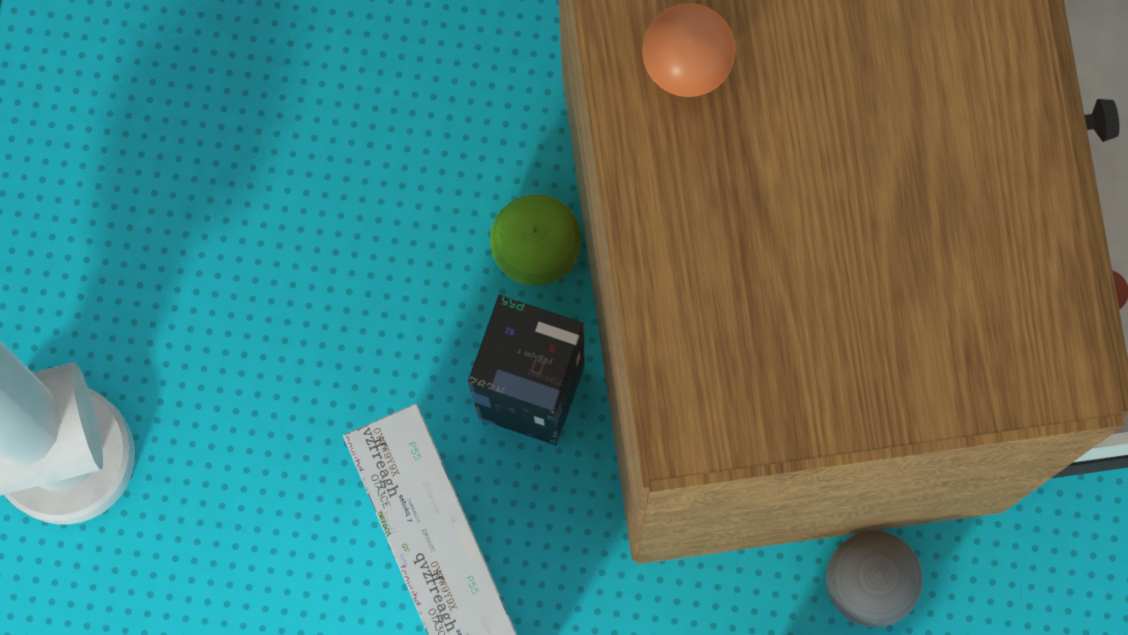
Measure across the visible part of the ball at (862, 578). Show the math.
Real size ~ 7.2 cm
Edges: (827, 578), (922, 578)
Size in the image = 922 - 827 = 95 px
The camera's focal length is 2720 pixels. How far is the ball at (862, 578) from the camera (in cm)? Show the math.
Depth = focal length * real size / size in the image = 2720 * 7.2 / 95 = 206.1 cm
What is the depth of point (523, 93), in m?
2.192
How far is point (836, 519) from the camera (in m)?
1.989
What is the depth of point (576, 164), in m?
2.119
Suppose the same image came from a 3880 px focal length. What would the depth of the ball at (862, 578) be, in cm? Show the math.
Depth = focal length * real size / size in the image = 3880 * 7.2 / 95 = 294.1 cm
